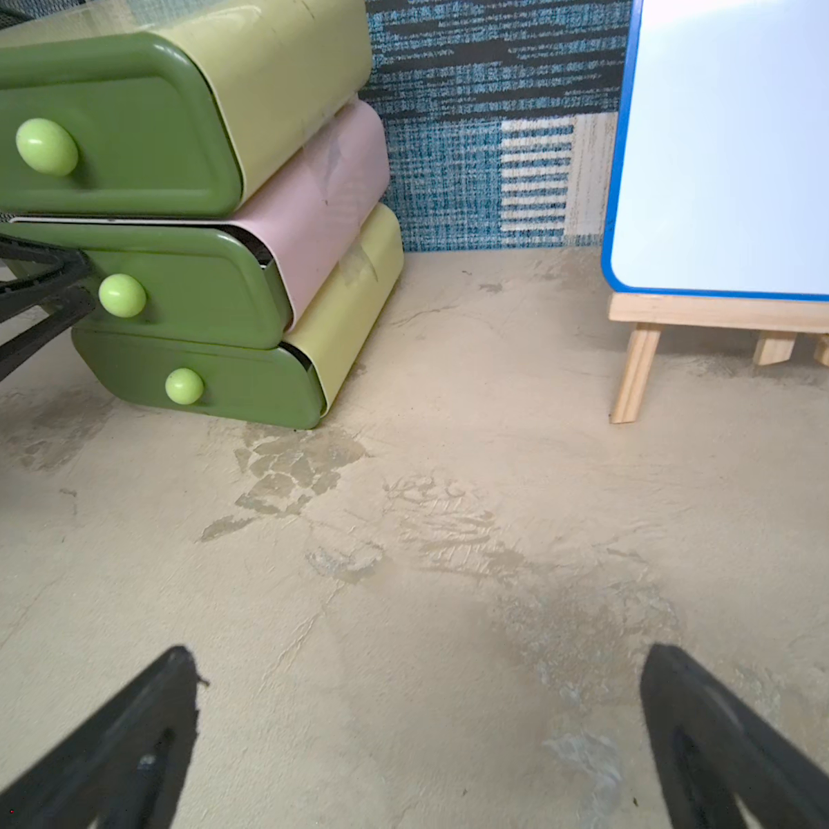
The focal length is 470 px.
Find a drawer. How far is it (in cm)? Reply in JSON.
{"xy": [155, 108], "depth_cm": 21.8}
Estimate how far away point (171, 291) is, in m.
0.30
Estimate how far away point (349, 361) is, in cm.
36.4
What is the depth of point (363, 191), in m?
0.36
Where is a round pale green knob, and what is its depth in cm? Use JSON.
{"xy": [45, 145], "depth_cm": 23.3}
